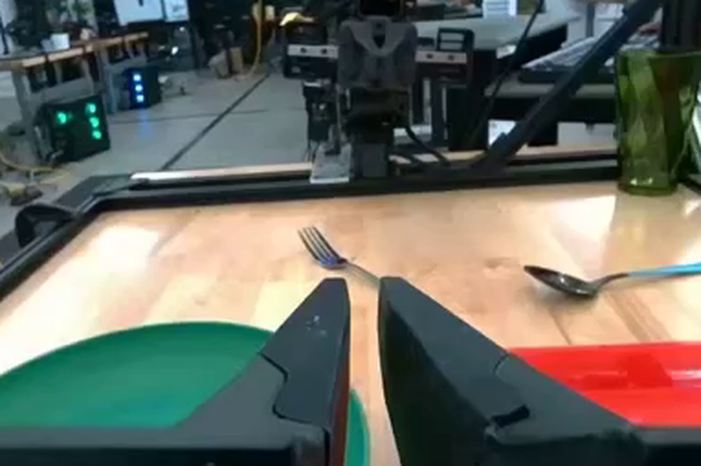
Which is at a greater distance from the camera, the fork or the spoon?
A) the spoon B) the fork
B)
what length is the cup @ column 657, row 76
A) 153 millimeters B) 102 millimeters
A)
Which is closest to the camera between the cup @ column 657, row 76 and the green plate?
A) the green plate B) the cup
A)
